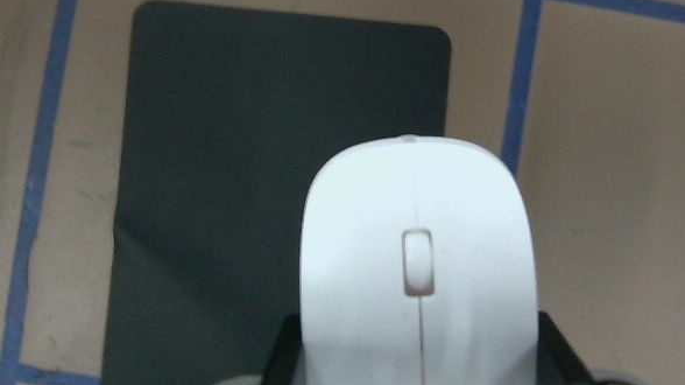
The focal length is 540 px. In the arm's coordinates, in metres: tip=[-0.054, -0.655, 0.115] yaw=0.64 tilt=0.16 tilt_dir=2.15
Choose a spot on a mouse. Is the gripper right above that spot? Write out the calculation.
Mouse: pixel (418, 260)
Spot straight below the gripper: (416, 343)
Gap right in the image ≈ -0.001 m
Gap up in the image ≈ 0.028 m
Image right, in the arm's axes = (cos(yaw), sin(yaw)) = (cos(0.64), sin(0.64)) = (0.802, 0.597)
Image up, in the arm's axes = (-sin(yaw), cos(yaw)) = (-0.597, 0.802)
Move = gap right × image right + gap up × image up = -0.001 × (0.802, 0.597) + 0.028 × (-0.597, 0.802) = (-0.018, 0.022) m
Target = tip + move = (-0.054, -0.655) + (-0.018, 0.022) = (-0.072, -0.633) m
Distance to move = √((-0.018)² + 0.022²) = 0.028 m
Lined up (within 0.02 m)? 0.028 ≥ 0.02, so no
